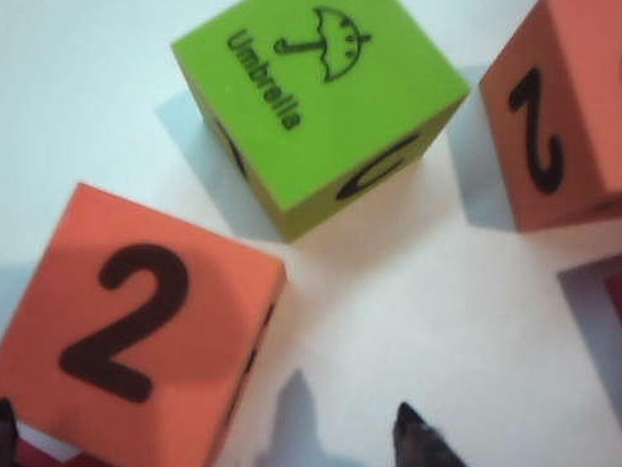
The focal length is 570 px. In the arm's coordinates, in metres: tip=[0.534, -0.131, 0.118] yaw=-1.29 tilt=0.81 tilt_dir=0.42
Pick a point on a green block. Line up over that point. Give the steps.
Green block: at (318, 82)
Spot straight below the gripper: (221, 414)
Offset right in the picture ≈ 0.020 m
Offset up in the picture ≈ 0.072 m
Picture right, in the arm's axes = (cos(yaw), sin(yaw)) = (cos(-1.29), sin(-1.29)) = (0.277, -0.961)
Picture up, in the arm's axes = (-sin(yaw), cos(yaw)) = (0.961, 0.277)
Move = offset right × picture right + offset up × picture up = 0.020 × (0.277, -0.961) + 0.072 × (0.961, 0.277) = (0.075, 0.001) m
Goal = tip + move = (0.534, -0.131) + (0.075, 0.001) = (0.609, -0.130) m
Distance to move = √(0.075² + 0.001²) = 0.075 m
Lined up before moving (within 0.02 m)? 0.075 ≥ 0.02, so no
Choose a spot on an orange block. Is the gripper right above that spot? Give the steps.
Orange block: at (124, 356)
Spot straight below the gripper: (221, 414)
Offset right in the picture ≈ -0.020 m
Offset up in the picture ≈ 0.011 m
Picture right, in the arm's axes = (cos(yaw), sin(yaw)) = (cos(-1.29), sin(-1.29)) = (0.277, -0.961)
Picture up, in the arm's axes = (-sin(yaw), cos(yaw)) = (0.961, 0.277)
Move = offset right × picture right + offset up × picture up = -0.020 × (0.277, -0.961) + 0.011 × (0.961, 0.277) = (0.005, 0.022) m
Goal = tip + move = (0.534, -0.131) + (0.005, 0.022) = (0.539, -0.109) m
Distance to move = √(0.005² + 0.022²) = 0.023 m
Lined up (within 0.02 m)? 0.023 ≥ 0.02, so no
